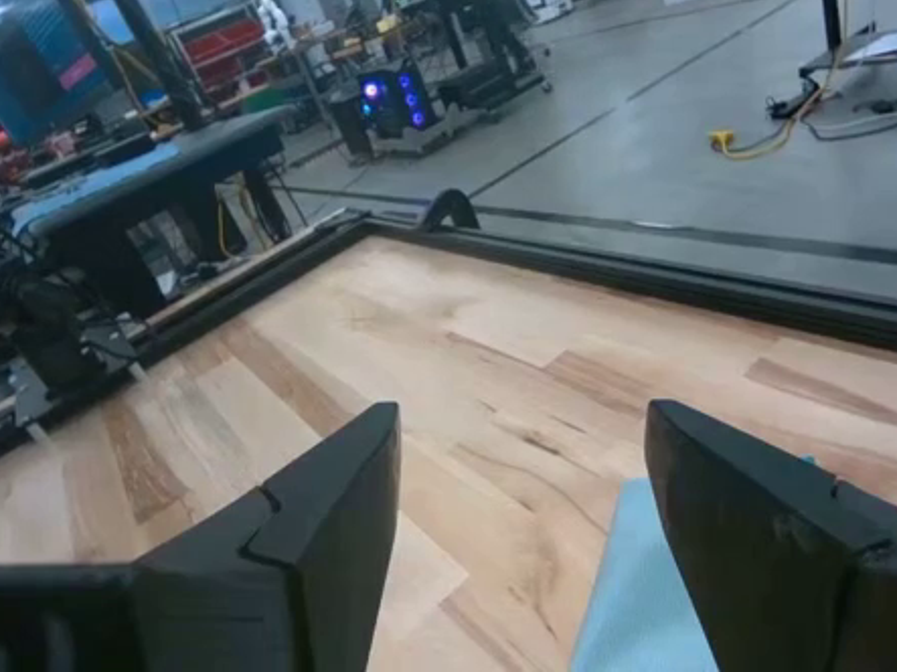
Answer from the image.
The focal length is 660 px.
lateral and vertical end effector move to the cloth located at column 640, row 632 (cm; use signs: + is right and down): 5.7, 14.2
TCP to the cloth located at column 640, row 632 along tool axis (cm): 8.9
